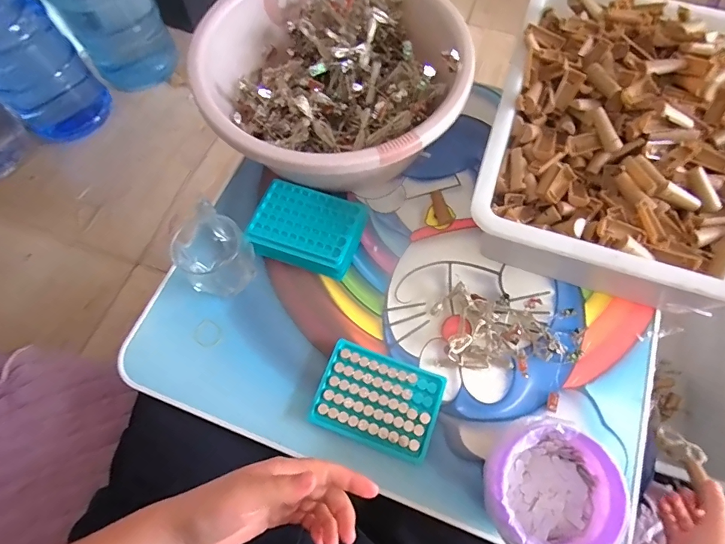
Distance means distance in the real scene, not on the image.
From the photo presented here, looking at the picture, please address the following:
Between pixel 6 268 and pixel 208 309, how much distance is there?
0.960 meters

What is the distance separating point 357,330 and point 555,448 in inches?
9.52

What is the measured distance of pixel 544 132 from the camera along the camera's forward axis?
460 mm

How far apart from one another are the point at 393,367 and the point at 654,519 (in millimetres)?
379

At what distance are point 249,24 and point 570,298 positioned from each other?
0.551m

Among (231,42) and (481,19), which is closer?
(231,42)

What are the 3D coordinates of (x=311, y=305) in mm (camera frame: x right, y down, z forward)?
(-60, 41, 496)

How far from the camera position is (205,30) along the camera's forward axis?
0.493 meters

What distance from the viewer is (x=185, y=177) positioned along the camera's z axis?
49.86 inches

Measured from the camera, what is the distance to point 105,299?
3.486 feet

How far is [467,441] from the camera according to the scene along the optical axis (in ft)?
1.412

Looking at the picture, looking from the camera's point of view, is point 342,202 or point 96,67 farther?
point 96,67

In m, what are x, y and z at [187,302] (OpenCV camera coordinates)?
(-0.205, 0.037, 0.492)

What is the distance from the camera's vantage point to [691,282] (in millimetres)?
371

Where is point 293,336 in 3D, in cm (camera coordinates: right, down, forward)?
(-8.1, 7.7, 48.9)

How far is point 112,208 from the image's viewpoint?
3.839ft

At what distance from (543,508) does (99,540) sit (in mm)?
373

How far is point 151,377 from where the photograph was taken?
476 millimetres

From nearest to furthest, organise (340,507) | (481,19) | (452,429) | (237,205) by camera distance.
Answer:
1. (340,507)
2. (452,429)
3. (237,205)
4. (481,19)

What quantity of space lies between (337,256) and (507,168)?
0.223 metres

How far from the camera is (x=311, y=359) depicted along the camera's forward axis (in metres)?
0.482

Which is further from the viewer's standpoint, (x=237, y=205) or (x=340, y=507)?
(x=237, y=205)

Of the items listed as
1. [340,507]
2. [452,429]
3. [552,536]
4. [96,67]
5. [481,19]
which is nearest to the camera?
[340,507]
